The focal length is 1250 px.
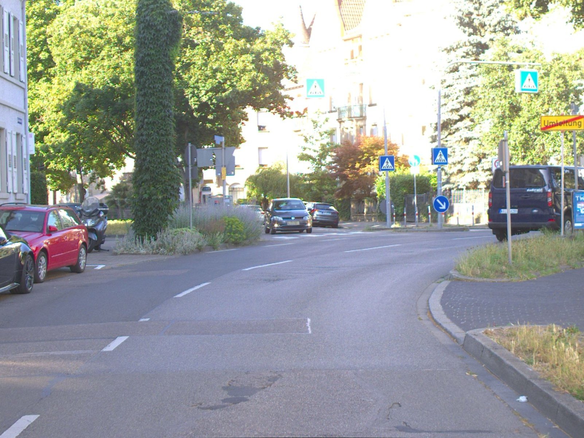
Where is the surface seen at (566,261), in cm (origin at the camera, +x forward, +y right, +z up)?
(2349, 517, -80)

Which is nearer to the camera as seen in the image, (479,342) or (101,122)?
(479,342)

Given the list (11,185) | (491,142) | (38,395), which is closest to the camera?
(38,395)

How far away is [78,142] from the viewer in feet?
203

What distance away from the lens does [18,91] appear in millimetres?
37482

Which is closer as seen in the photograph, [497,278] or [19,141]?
[497,278]

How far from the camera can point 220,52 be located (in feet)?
181

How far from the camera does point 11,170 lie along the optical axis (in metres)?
35.7

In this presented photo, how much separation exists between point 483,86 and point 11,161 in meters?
32.6

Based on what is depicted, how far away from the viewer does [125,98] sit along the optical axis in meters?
54.2

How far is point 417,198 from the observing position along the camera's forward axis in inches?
2764

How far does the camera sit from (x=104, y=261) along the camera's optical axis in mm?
29875

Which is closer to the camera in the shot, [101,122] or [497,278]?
[497,278]

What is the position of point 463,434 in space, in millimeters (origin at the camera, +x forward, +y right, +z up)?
(8308, 1142, -1423)

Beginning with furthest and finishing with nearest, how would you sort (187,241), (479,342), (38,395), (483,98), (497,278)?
1. (483,98)
2. (187,241)
3. (497,278)
4. (479,342)
5. (38,395)

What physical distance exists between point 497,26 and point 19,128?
3238 cm

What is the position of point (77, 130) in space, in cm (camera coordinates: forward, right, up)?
(6356, -1089, 447)

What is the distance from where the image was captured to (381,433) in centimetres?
839

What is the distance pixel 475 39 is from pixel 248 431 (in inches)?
2236

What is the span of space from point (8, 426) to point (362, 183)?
70.5 m

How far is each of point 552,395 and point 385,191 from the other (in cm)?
6992

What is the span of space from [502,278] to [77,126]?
1736 inches

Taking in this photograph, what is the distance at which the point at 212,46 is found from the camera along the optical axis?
180ft
